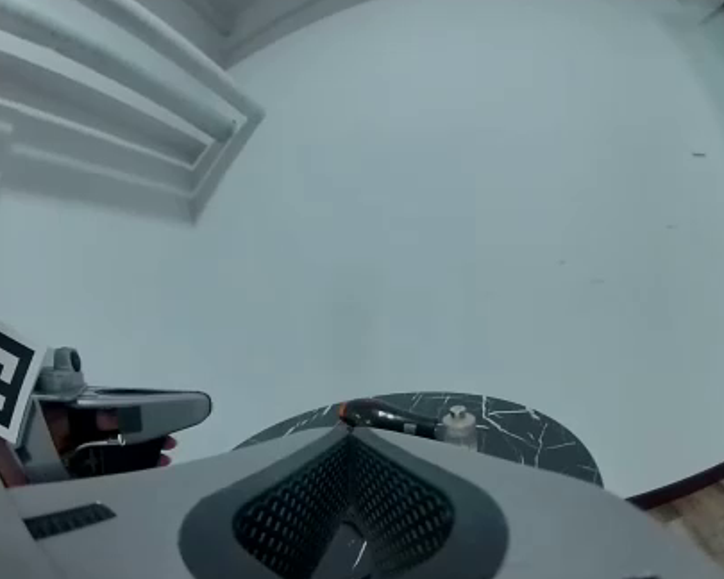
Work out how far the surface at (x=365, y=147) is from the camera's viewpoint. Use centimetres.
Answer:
96.9
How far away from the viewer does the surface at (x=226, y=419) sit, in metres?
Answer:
1.076
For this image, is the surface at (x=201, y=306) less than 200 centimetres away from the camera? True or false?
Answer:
True
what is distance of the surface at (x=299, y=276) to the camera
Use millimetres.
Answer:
1052
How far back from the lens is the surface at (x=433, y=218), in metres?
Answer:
0.890
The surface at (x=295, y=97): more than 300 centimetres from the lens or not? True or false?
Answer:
False
